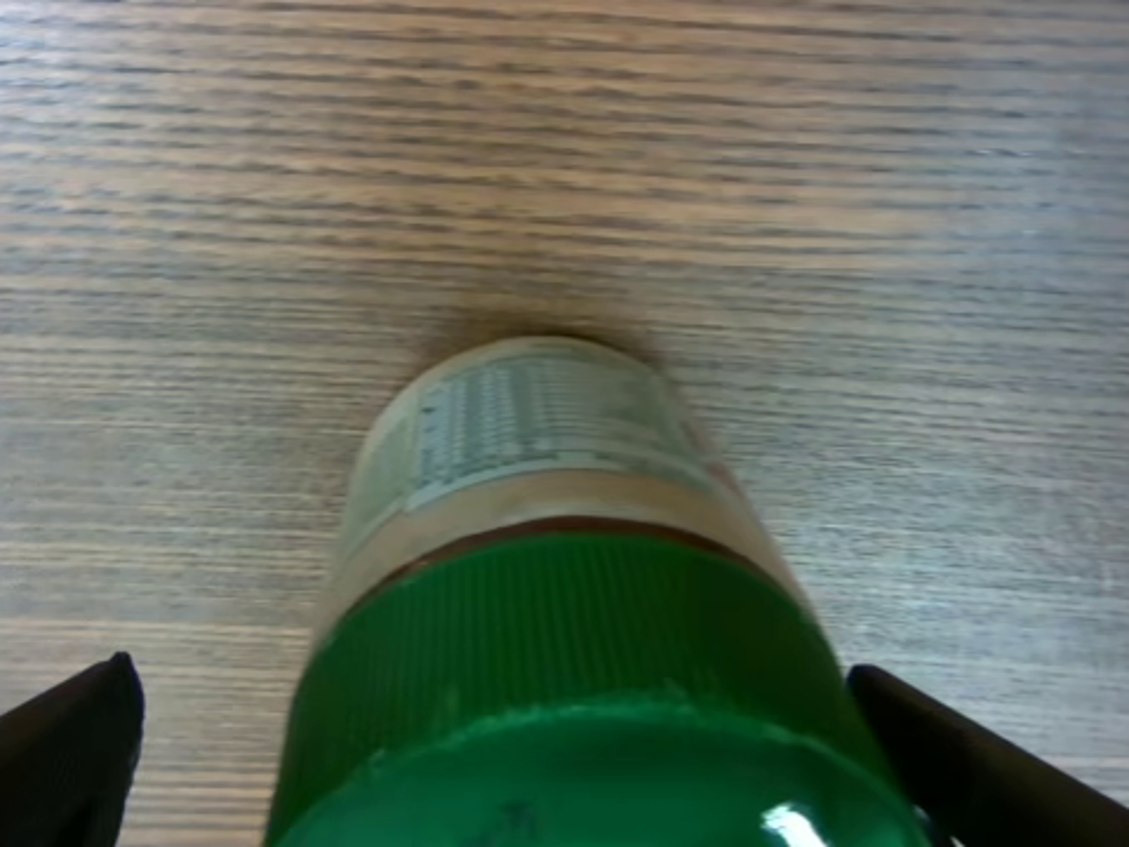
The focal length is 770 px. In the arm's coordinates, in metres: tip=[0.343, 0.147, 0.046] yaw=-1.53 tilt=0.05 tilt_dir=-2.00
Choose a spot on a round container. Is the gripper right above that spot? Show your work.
Round container: at (572, 683)
Where the gripper would land: (477, 471)
Offset right in the image ≈ 0.007 m
Offset up in the image ≈ 0.023 m, after correcting for the viewing angle (in raw pixels, the point is below the landing spot)
Image right, in the arm's axes = (cos(yaw), sin(yaw)) = (cos(-1.53), sin(-1.53)) = (0.041, -0.999)
Image up, in the arm's axes = (-sin(yaw), cos(yaw)) = (0.999, 0.041)
Move = offset right × image right + offset up × image up = 0.007 × (0.041, -0.999) + 0.023 × (0.999, 0.041) = (0.023, -0.006) m
New position = tip + move = (0.343, 0.147) + (0.023, -0.006) = (0.366, 0.141) m
Length of the move = √(0.023² + (-0.006)²) = 0.024 m
Lined up (within 0.02 m)? 0.024 ≥ 0.02, so no
